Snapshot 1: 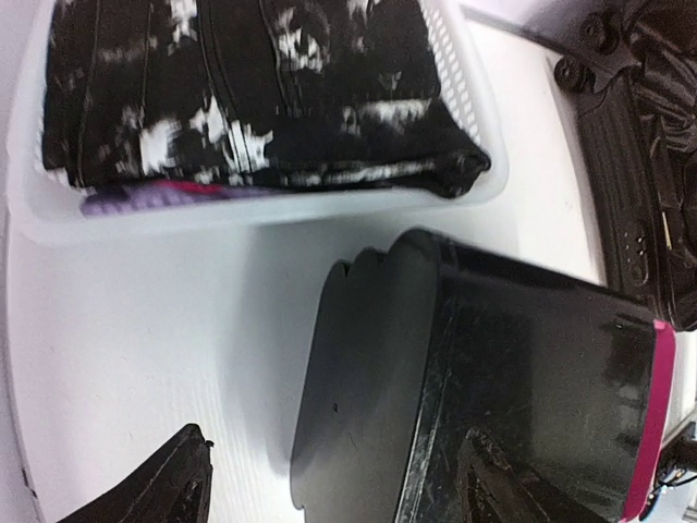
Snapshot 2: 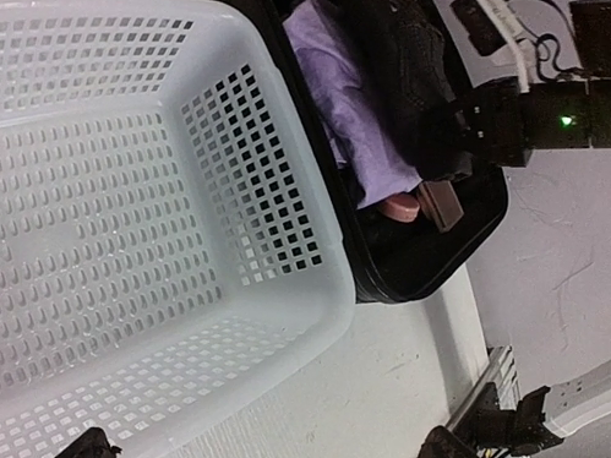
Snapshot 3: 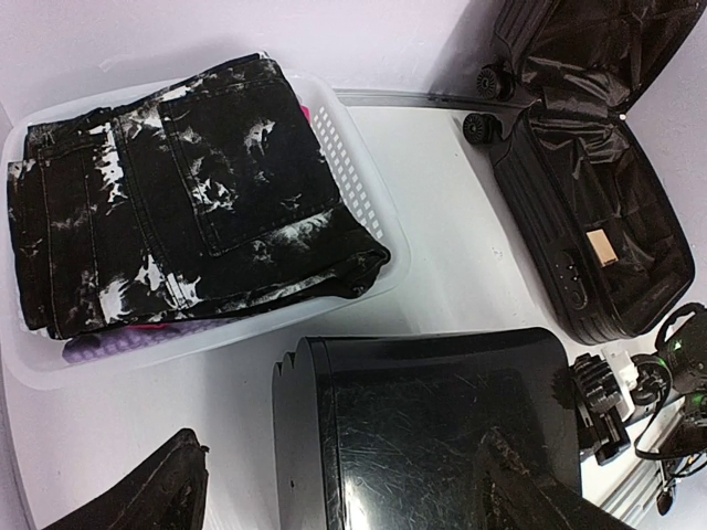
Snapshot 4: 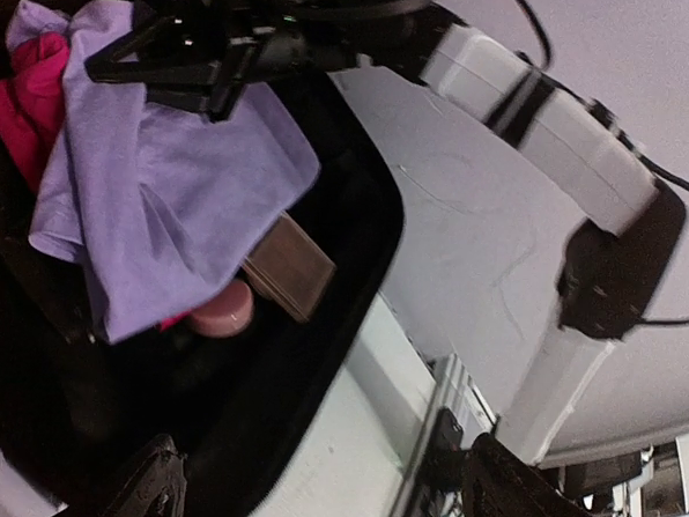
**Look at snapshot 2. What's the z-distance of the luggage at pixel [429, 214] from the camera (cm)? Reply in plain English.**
In camera coordinates, the luggage at pixel [429, 214] has a depth of 47.9 cm.

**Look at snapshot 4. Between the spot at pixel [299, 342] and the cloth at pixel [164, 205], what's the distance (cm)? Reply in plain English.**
The cloth at pixel [164, 205] lies at a distance from the spot at pixel [299, 342] of about 13.6 cm.

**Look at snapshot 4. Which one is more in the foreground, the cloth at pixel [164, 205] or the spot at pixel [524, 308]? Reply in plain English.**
Comparing how far the cloth at pixel [164, 205] and the spot at pixel [524, 308] are from the camera, the nearer is the cloth at pixel [164, 205].

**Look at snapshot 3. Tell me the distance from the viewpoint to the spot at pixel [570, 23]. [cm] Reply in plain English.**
Seen from the camera, the spot at pixel [570, 23] lies at a depth of 44.4 cm.

